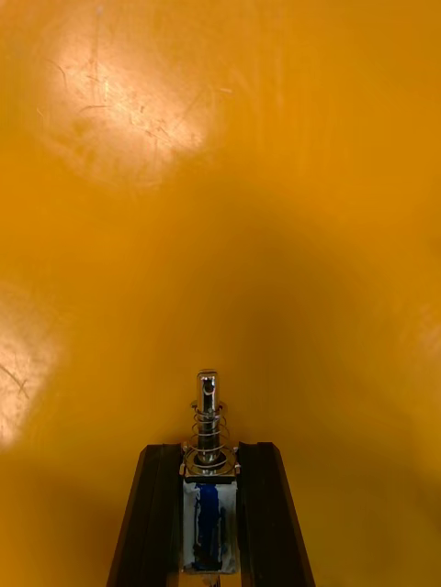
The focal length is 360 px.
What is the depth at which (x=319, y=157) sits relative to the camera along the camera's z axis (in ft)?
0.296

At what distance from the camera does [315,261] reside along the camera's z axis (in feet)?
0.314

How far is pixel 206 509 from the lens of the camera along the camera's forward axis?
0.286ft

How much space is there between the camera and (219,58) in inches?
3.33

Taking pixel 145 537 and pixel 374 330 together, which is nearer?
pixel 145 537

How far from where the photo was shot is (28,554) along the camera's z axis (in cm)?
11.3

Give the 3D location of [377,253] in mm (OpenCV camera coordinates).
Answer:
(44, -8, 96)

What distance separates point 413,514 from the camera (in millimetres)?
113

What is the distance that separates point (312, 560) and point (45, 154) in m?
0.145

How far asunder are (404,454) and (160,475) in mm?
75

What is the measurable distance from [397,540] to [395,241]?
9.7cm

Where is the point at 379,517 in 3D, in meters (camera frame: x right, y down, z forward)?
(0.054, 0.074, 0.114)

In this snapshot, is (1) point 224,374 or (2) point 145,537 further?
(1) point 224,374

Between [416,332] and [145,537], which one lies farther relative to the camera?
[416,332]

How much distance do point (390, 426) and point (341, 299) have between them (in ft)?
0.143

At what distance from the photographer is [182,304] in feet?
0.319

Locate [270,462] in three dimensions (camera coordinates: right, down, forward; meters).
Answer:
(0.015, 0.045, 0.090)

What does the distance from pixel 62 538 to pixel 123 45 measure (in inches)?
5.59

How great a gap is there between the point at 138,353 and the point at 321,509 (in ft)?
0.250

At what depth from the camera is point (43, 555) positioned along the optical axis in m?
0.113

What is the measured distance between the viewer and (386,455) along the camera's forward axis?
10.9cm
